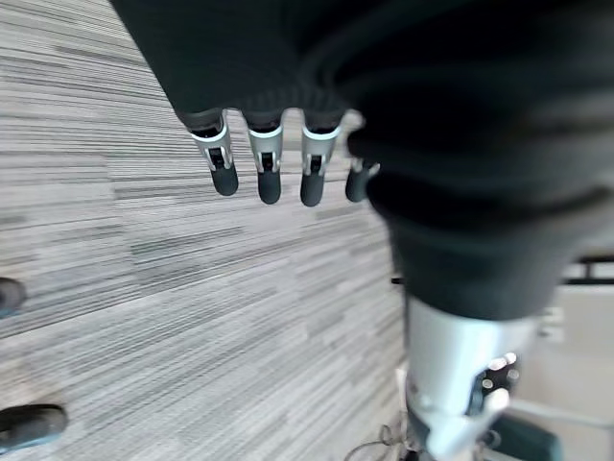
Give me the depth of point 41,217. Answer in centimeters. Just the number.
49.4
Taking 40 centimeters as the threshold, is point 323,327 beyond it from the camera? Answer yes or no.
Yes
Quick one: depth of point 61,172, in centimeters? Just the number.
51.5
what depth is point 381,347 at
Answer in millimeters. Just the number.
1203
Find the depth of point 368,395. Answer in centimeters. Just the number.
112.1
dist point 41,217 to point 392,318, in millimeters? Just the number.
1176
